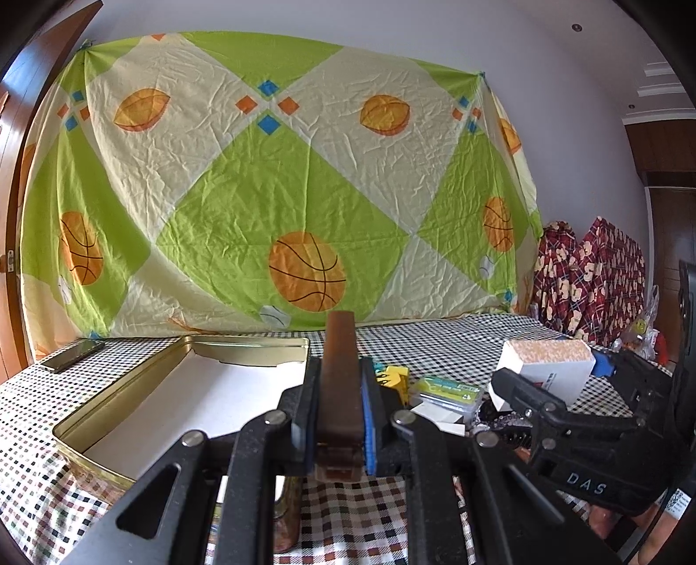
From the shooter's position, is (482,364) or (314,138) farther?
(314,138)

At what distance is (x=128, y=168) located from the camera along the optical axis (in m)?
0.375

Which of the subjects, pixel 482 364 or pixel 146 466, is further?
pixel 482 364

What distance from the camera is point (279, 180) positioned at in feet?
1.609

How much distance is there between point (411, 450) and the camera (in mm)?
63

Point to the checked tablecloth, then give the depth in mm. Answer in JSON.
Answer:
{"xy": [436, 345], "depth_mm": 490}

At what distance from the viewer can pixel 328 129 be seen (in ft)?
1.684

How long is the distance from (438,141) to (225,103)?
1.706 ft

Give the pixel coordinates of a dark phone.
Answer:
(72, 354)

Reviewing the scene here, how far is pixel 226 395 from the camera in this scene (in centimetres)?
27.7

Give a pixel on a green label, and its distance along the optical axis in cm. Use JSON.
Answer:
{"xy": [449, 391], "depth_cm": 26.2}

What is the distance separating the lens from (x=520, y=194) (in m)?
0.732

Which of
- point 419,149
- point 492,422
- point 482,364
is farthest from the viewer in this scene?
point 419,149

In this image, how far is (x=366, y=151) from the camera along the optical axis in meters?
0.545

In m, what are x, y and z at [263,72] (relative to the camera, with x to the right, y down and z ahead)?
(-0.182, -0.475, 0.447)

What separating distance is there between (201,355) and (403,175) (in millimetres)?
548

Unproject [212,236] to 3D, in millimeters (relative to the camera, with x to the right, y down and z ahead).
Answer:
(-255, -91, 461)

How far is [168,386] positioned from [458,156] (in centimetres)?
79.1

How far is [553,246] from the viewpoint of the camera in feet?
2.519

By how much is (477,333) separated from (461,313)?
4.95 inches

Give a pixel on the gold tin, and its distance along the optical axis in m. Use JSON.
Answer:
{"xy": [127, 395], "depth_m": 0.198}

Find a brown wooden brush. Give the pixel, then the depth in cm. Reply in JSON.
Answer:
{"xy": [341, 375], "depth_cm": 10.5}
